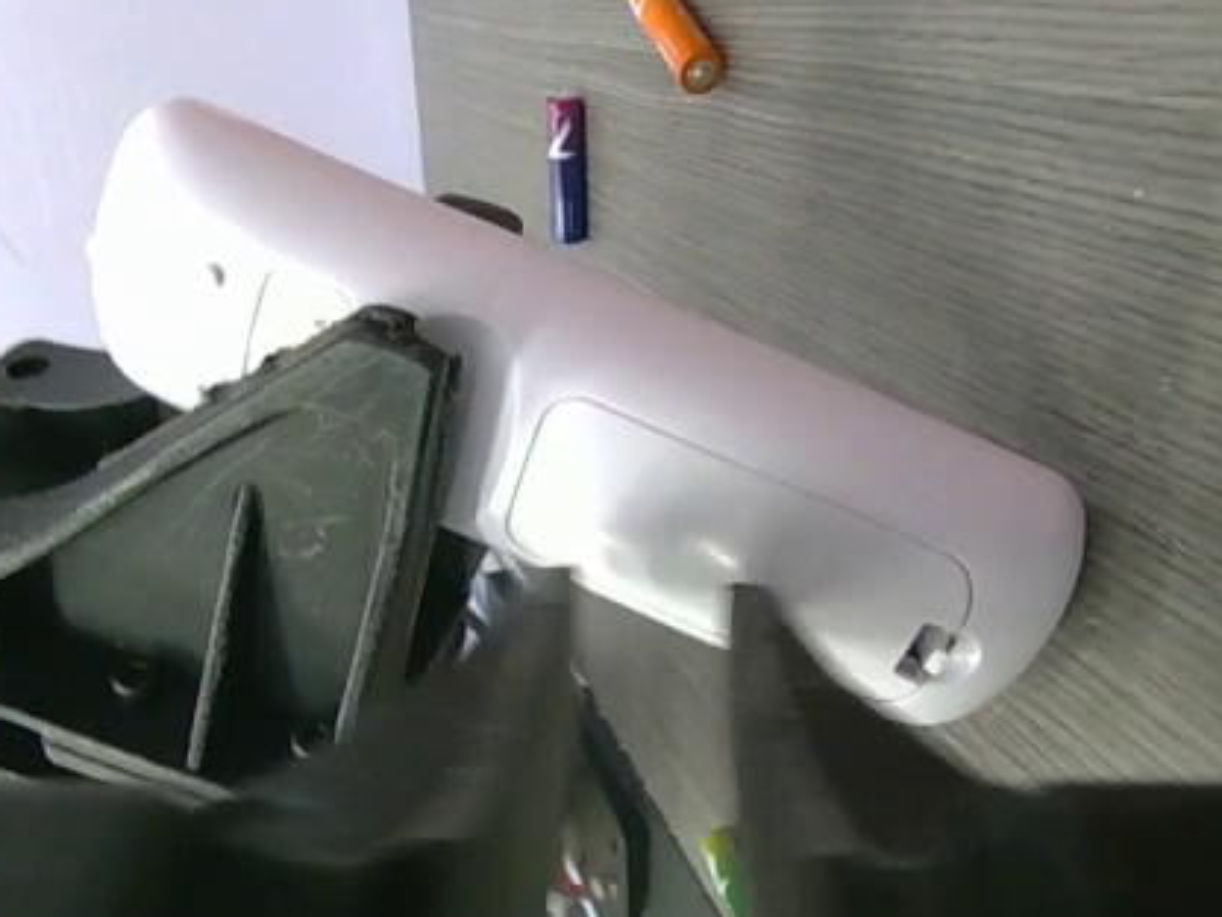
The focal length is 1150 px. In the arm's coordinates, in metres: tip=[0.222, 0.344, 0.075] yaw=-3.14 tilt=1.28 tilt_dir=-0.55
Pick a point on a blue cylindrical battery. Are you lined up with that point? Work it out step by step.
Blue cylindrical battery: pixel (562, 110)
Going straight down, the gripper lands at: (659, 597)
Error right in the image ≈ -0.209 m
Error up in the image ≈ 0.048 m
Image right, in the arm's axes = (cos(yaw), sin(yaw)) = (cos(-3.14), sin(-3.14)) = (-1.000, -0.002)
Image up, in the arm's axes = (-sin(yaw), cos(yaw)) = (0.002, -1.000)
Move = error right × image right + error up × image up = -0.209 × (-1.000, -0.002) + 0.048 × (0.002, -1.000) = (0.209, -0.048) m
Target = tip + move = (0.222, 0.344) + (0.209, -0.048) = (0.431, 0.296) m
Length of the move = √(0.209² + (-0.048)²) = 0.214 m
Lined up (within 0.02 m)? 0.214 ≥ 0.02, so no
